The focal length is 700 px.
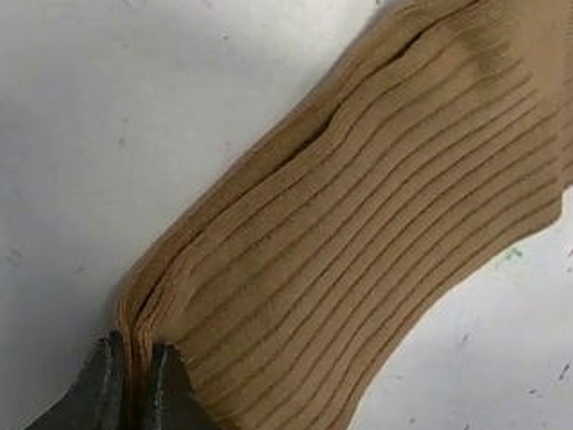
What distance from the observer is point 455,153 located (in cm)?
18.3

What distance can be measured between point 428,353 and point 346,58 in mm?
99

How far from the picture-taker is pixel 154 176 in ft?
0.477

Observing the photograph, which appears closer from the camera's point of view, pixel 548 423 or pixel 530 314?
pixel 530 314

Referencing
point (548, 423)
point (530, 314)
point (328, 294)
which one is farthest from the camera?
point (548, 423)

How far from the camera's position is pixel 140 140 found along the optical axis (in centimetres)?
14.1

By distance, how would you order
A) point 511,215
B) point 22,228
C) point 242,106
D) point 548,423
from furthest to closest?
point 548,423 > point 511,215 > point 242,106 > point 22,228

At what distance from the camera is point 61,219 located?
13.6 centimetres

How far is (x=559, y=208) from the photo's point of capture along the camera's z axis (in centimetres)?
20.9

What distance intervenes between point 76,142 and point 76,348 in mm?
46

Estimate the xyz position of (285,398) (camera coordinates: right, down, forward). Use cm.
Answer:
(0.0, 4.7, 17.7)

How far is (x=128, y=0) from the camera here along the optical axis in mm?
131

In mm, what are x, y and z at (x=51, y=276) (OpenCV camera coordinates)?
(-48, 13, 139)

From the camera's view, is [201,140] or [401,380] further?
[401,380]

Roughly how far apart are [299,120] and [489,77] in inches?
1.91

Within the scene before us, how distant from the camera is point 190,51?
0.141 m

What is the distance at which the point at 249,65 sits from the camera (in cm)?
15.0

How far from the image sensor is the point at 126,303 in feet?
0.479

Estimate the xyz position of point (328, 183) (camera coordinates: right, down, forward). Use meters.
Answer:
(0.009, -0.007, 0.166)

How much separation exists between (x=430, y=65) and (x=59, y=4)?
86 millimetres

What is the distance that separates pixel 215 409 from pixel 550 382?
149 mm

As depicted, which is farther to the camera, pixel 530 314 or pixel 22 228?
pixel 530 314

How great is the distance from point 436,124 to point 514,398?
12.3cm
